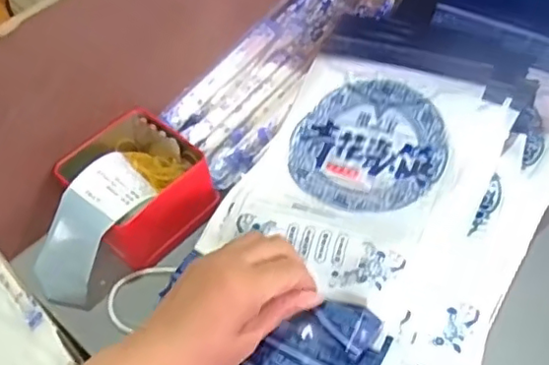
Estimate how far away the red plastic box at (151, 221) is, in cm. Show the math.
Opposite edges: (100, 131), (183, 240)
Real span ≈ 11.2 cm
Apparent span = √((183 - 100)² + (240 - 131)²) = 137 px
Focal length ≈ 620 px
Distance from the camera = focal length × real span / apparent span = 620 × 11.2 / 137 = 50.7 cm
